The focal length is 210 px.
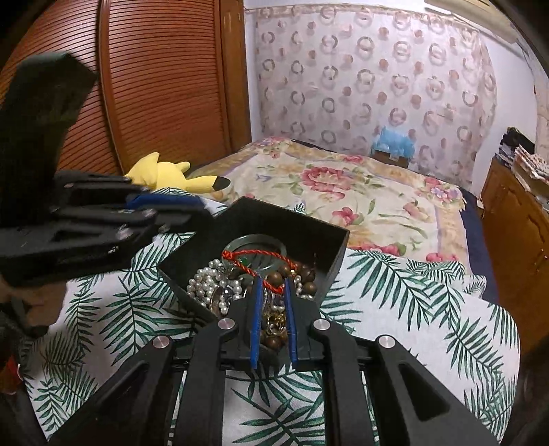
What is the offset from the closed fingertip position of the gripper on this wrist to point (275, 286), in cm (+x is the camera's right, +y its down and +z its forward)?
(0.0, 1.2, 5.3)

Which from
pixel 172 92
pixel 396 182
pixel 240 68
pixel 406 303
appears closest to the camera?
pixel 406 303

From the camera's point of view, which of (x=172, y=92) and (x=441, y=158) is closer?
(x=172, y=92)

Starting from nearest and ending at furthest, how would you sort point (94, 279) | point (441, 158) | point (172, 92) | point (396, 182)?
point (94, 279) < point (172, 92) < point (396, 182) < point (441, 158)

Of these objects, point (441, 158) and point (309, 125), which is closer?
point (441, 158)

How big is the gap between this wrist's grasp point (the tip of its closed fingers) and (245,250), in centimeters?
11.2

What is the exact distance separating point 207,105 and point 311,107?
1118 millimetres

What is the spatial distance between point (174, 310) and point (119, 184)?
0.448 ft

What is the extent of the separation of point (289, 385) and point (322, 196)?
31.74 inches

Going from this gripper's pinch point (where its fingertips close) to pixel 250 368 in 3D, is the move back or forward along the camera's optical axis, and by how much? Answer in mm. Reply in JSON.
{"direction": "back", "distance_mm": 62}

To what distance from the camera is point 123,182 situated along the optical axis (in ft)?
0.431

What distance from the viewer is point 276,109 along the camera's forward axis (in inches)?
75.53

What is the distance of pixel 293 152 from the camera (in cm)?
124.0

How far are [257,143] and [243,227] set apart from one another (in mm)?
1205

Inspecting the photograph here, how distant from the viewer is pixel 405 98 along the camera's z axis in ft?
4.072

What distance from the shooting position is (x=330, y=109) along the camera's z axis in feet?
5.414

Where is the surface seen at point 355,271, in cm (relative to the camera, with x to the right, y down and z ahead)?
(9.1, 4.4, 22.0)

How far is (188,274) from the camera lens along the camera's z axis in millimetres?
201

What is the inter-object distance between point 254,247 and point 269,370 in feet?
0.464

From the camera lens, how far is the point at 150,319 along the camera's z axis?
18.4cm

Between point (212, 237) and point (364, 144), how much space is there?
6.248ft

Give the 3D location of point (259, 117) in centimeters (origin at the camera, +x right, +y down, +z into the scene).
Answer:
(-15.2, -124.4, 207.9)

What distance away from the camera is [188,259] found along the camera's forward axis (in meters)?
0.196

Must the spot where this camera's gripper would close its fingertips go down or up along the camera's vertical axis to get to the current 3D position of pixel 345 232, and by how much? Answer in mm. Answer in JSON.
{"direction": "up", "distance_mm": 35}

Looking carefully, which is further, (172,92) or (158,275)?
(172,92)

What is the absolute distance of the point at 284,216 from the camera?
0.218 m

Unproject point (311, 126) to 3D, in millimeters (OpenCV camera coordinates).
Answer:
(370, -1020, 1847)
